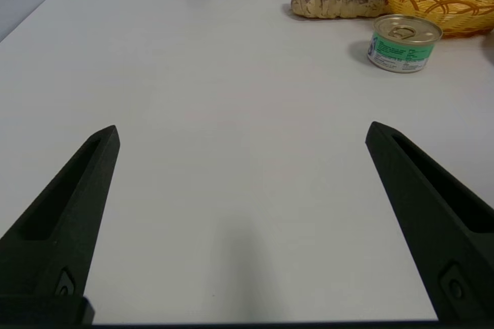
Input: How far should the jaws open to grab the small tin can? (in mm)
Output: ~58 mm
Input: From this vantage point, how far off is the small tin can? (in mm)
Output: ~322 mm
